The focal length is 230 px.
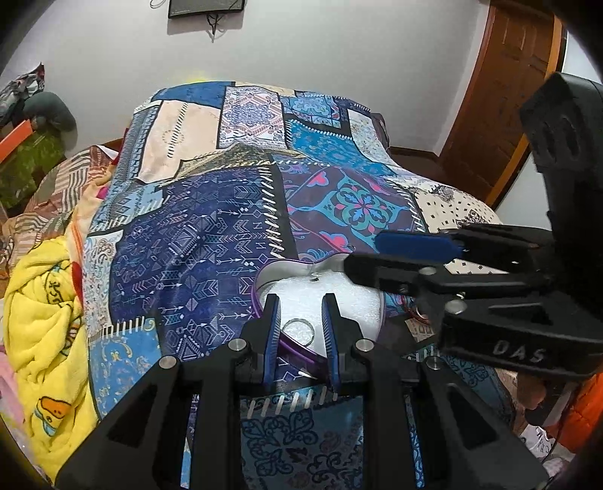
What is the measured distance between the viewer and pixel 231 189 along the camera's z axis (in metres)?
0.240

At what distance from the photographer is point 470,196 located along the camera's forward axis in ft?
1.241

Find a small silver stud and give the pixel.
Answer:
(314, 279)

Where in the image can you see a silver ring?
(299,332)

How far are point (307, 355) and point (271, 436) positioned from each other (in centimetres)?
6.7

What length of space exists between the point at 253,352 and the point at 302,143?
21.84 inches

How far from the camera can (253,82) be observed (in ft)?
3.639

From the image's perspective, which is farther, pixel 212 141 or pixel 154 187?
pixel 212 141

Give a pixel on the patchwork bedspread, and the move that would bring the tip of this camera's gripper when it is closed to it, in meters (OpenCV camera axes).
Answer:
[211,234], offset (-0.087, -0.043, 0.080)

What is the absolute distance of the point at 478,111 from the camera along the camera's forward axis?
4.185 feet

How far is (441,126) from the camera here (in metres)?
1.715

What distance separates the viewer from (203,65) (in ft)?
3.016

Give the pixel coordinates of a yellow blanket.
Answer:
[42, 320]

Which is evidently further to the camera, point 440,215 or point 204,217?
point 440,215

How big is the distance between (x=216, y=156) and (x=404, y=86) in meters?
1.665

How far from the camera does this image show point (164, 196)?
0.832 feet

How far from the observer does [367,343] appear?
78 mm

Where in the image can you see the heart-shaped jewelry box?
(320, 302)

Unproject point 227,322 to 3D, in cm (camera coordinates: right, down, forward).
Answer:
(-5.8, 6.1, 16.4)

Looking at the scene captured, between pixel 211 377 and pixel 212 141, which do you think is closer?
pixel 211 377

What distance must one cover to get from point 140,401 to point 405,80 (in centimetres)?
195.6

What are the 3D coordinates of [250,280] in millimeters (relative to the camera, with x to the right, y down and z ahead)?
(-44, 32, 190)
